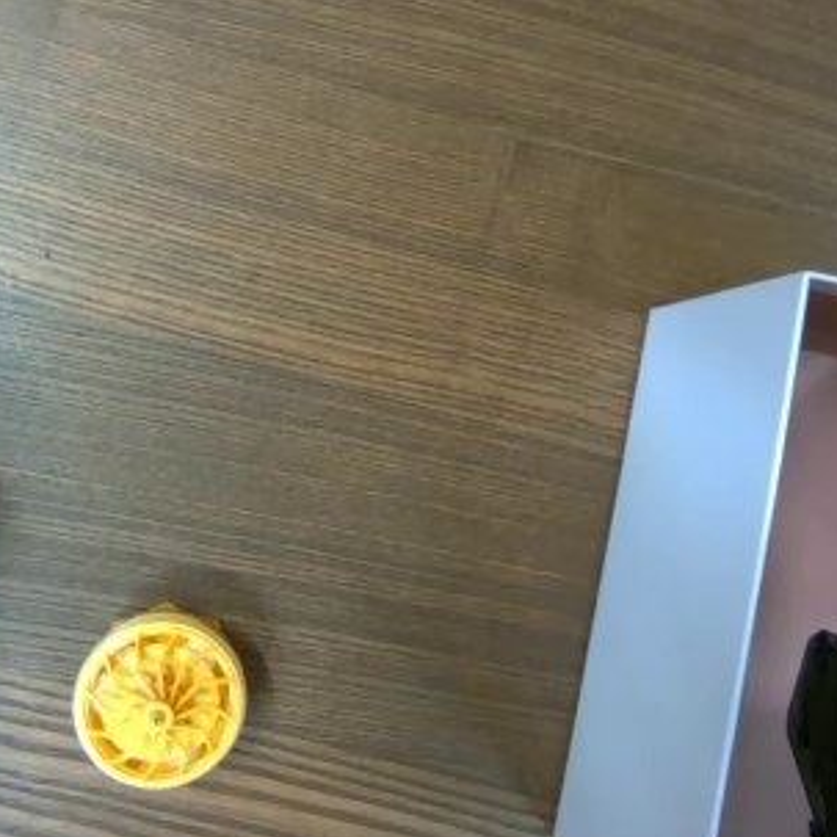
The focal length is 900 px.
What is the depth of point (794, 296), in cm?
23.6
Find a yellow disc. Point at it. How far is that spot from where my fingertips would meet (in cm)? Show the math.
Where the fingertips would meet: at (360, 679), depth ≈ 9.5 cm
Yellow disc: at (161, 675), depth ≈ 26.9 cm
Ahead = object depth - fingertip depth = 26.9 - 9.5 = 17.4 cm
Right of the fingertips ≈ -6.1 cm
Down from the fingertips ≈ 6.1 cm
Straight-line distance = √(ahead² + right² + down²) = √(17.4² + (-6.1)² + 6.1²) = 19.4 cm
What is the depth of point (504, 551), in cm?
31.3
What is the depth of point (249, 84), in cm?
31.1
